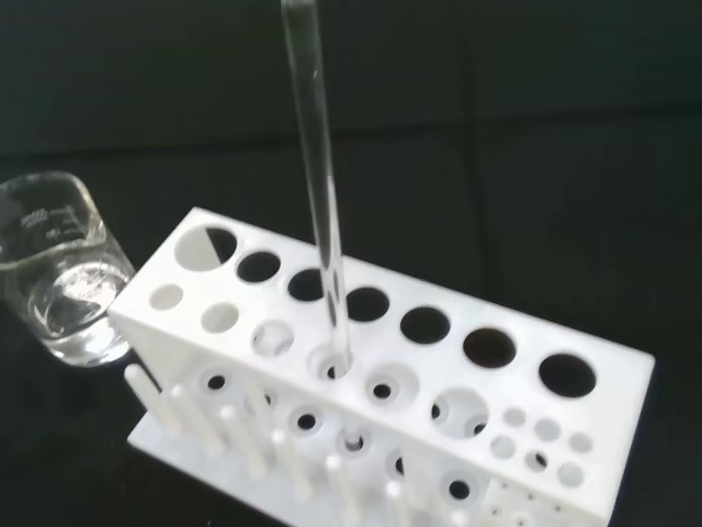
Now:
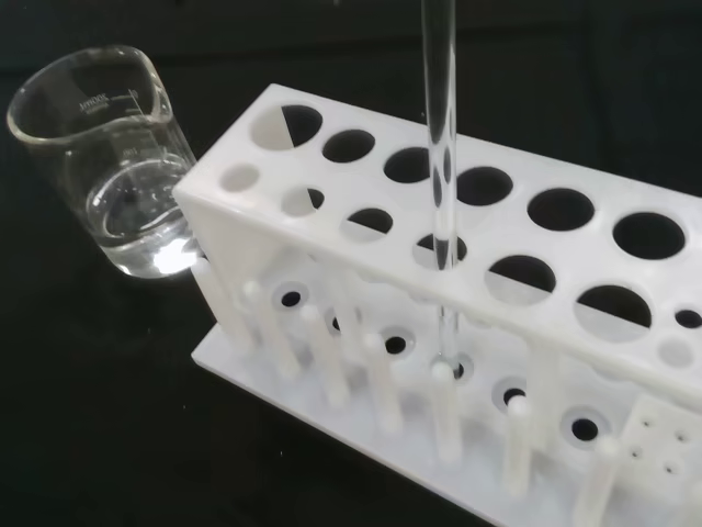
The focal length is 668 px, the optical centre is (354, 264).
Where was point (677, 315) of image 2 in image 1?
[506, 415]
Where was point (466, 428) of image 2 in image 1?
[364, 495]
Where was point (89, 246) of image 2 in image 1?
[29, 336]
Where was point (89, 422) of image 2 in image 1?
[37, 504]
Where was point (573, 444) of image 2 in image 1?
[449, 502]
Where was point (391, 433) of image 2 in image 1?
[302, 502]
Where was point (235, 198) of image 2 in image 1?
[162, 316]
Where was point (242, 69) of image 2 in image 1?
[167, 159]
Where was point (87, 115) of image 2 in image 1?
[27, 228]
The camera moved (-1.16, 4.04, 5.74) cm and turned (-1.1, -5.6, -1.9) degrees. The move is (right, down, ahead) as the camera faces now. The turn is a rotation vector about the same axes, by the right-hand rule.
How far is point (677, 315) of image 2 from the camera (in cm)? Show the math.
In image 1: (506, 415)
Lens distortion: small
Corrected for the turn = (506, 415) rotated by (1.1, 5.6, 1.9) degrees = (571, 412)
Shift in x = 571 - 677 = -106 px
Pixels from centre = 571 - 354 = 217 px
Depth = (focal length * move right - pixels from centre * move ahead) / shift = (668 * (-1.16) - 217 * 5.74) / (-106) = (-774.88 - 1245.58) / (-106) = -2020.46 / (-106) = 19.1 cm
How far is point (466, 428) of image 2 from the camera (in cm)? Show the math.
In image 1: (364, 495)
Lens distortion: small
Corrected for the turn = (364, 495) rotated by (1.1, 5.6, 1.9) degrees = (422, 483)
Shift in y = 483 - 428 = 55 px
Pixels from centre = 483 - 264 = 219 px
Depth = (focal length * move down - pixels from centre * move ahead) / shift = (668 * 4.04 - 219 * 5.74) / 55 = (2698.72 - 1257.06) / 55 = 1441.66 / 55 = 26.2 cm
